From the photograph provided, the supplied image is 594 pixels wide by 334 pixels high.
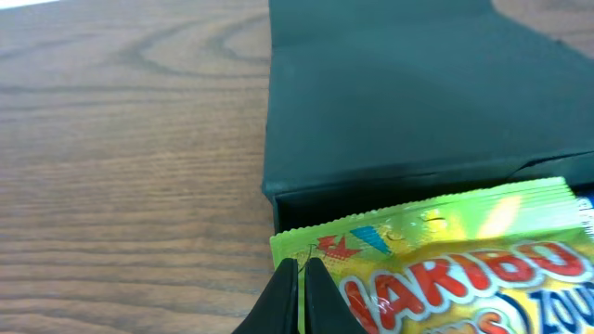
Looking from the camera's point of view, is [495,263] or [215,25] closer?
[495,263]

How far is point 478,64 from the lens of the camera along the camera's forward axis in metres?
0.191

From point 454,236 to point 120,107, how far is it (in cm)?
27.6

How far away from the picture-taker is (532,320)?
0.355 feet

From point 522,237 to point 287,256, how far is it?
0.108 metres

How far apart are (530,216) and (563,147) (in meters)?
0.034

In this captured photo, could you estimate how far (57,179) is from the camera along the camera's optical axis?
0.243m

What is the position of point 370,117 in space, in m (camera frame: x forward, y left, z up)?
(0.163, -0.038, 0.027)

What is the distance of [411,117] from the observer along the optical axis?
6.25 inches

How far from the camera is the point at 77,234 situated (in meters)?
0.224

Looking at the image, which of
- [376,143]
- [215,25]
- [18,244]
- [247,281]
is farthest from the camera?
[215,25]

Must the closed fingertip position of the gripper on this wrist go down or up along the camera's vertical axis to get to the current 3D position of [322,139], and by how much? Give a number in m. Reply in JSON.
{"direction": "up", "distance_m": 0.048}

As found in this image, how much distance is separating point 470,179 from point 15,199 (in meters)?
0.325

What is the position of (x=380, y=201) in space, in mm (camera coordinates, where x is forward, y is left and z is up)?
(146, -39, -17)

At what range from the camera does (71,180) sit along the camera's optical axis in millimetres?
242

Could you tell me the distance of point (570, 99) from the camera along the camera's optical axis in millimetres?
153

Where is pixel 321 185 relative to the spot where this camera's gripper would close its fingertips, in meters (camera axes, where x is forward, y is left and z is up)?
(0.043, -0.011, 0.026)

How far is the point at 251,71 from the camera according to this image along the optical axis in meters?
0.265

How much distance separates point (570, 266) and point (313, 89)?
15.5cm

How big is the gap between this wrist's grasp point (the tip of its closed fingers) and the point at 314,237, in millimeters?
34

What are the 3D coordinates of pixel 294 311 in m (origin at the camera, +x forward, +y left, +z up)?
(0.069, 0.001, -0.033)

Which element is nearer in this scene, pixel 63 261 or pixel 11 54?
pixel 63 261

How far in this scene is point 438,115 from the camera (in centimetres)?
15.7

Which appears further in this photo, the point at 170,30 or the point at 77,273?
the point at 170,30

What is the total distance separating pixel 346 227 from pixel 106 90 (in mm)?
262

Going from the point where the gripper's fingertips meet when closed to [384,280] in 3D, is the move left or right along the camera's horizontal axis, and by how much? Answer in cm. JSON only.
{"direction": "right", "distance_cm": 3.6}

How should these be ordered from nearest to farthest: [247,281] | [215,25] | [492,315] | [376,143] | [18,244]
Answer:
[492,315] → [376,143] → [247,281] → [18,244] → [215,25]
